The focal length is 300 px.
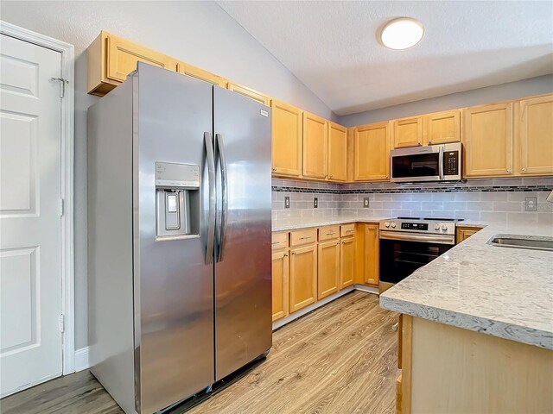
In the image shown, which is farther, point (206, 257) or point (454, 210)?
point (454, 210)

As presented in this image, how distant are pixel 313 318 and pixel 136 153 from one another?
2229 millimetres

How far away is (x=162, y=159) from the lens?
1.54 m

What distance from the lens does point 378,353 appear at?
222 centimetres

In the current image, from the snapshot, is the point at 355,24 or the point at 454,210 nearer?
the point at 355,24

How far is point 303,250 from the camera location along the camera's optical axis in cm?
288

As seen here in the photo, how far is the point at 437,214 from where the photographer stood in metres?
3.64

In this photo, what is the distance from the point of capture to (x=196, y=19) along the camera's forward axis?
260cm

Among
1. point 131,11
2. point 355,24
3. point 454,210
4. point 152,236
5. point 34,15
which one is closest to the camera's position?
point 152,236

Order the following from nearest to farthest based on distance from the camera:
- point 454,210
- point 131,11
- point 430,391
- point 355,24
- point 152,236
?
1. point 430,391
2. point 152,236
3. point 131,11
4. point 355,24
5. point 454,210

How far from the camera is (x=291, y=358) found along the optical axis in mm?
2162

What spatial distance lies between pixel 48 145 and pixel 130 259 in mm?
1020

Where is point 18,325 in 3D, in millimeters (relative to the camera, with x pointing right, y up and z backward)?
(-1541, -710, -1788)

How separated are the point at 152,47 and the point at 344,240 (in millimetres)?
2662

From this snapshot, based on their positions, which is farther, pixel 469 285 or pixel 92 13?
pixel 92 13

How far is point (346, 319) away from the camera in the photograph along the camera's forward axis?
2.88m

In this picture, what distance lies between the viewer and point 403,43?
2717 millimetres

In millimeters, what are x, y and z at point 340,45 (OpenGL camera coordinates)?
(625, 1595, -2945)

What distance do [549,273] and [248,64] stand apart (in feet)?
9.66

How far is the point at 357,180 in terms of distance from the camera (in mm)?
3982

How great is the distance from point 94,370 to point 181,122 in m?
1.67

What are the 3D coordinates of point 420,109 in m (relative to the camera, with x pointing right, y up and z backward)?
(1.82, 1.23, -3.78)

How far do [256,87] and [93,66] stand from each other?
161 centimetres
